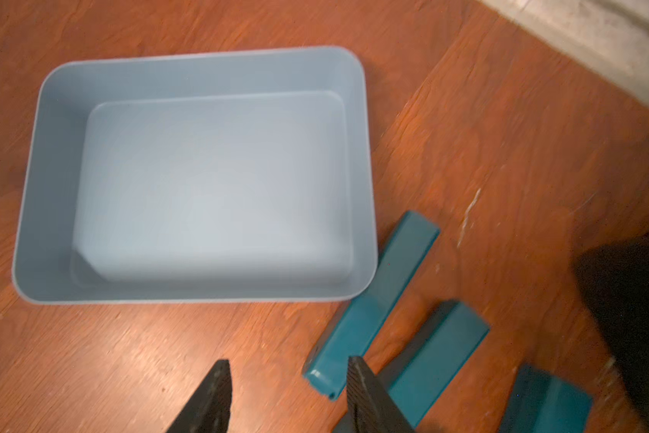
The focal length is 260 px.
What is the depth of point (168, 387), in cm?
21.2
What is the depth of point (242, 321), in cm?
21.7
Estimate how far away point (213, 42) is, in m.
0.258
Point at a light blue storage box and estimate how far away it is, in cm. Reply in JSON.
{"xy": [55, 160], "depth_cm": 21.9}
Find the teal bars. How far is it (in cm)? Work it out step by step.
Location: (374, 298)
Edges: (316, 389), (422, 216)
Size in the image = √((422 − 316)² + (389 − 216)²) = 203 px
Real size ≈ 13.8 cm
Depth = focal length × real size / size in the image = 260 × 13.8 / 203 = 17.7 cm
